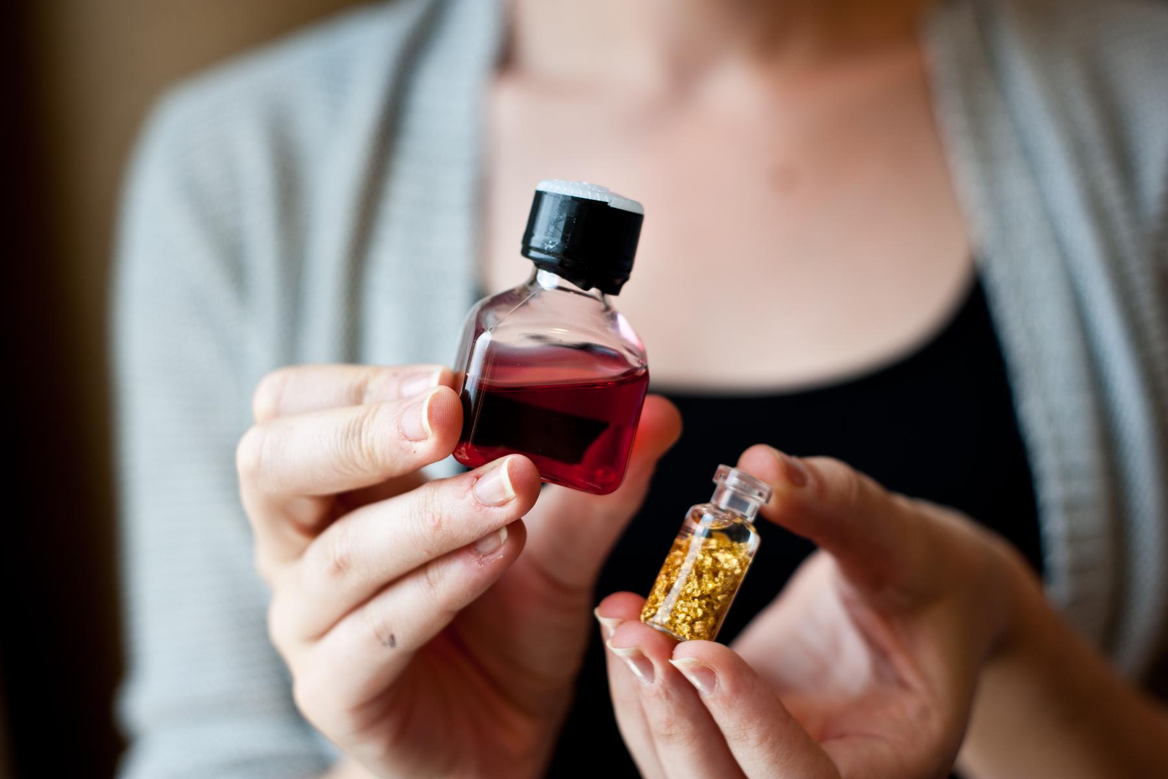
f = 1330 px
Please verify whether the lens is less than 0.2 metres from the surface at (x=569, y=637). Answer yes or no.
No.
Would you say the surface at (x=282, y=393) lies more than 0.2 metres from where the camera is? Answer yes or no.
Yes.
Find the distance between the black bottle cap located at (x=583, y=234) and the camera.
~0.301 metres.
